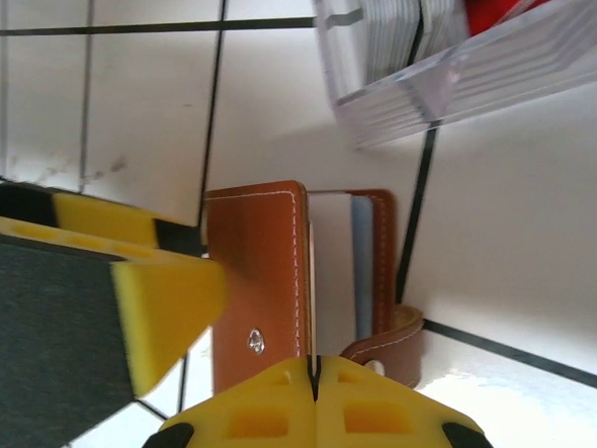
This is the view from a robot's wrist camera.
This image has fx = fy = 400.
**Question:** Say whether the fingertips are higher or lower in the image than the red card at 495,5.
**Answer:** lower

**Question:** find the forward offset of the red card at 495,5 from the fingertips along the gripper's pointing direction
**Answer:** 24 mm

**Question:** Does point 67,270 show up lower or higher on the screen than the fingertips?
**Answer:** higher

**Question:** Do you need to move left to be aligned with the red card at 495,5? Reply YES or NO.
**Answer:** NO

